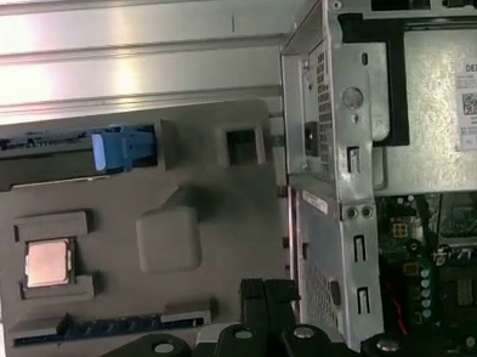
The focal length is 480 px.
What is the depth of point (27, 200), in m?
0.364
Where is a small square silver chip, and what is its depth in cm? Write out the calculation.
Pixel: (49, 256)
Opposite edges: (26, 263), (71, 263)
Size in the image = 71 - 26 = 45 px
Actual size ≈ 3.4 cm
Distance = focal length × actual size / size in the image = 480 × 3.4 / 45 = 36.3 cm
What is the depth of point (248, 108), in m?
0.376
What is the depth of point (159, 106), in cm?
37.9
